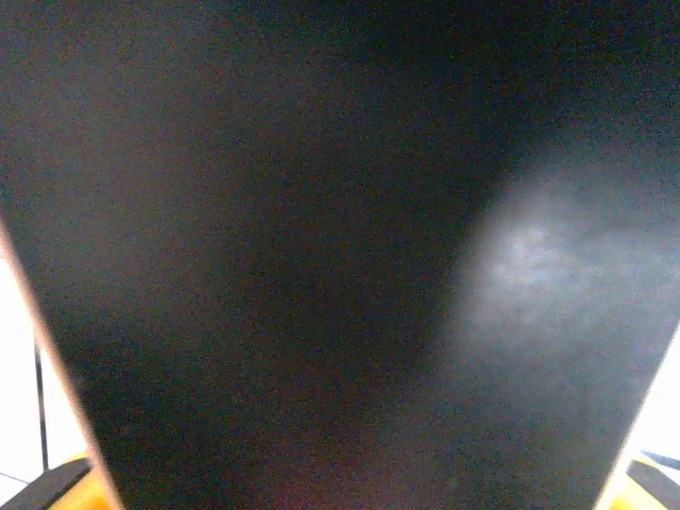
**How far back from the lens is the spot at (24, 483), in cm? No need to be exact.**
About 16 centimetres

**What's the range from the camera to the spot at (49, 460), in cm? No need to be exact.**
About 16 centimetres

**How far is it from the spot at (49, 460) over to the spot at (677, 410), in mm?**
About 205 millimetres

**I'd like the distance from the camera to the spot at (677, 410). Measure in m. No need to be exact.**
About 0.10 metres

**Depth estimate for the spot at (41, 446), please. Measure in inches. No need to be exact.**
About 6 inches

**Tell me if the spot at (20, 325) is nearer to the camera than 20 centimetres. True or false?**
True

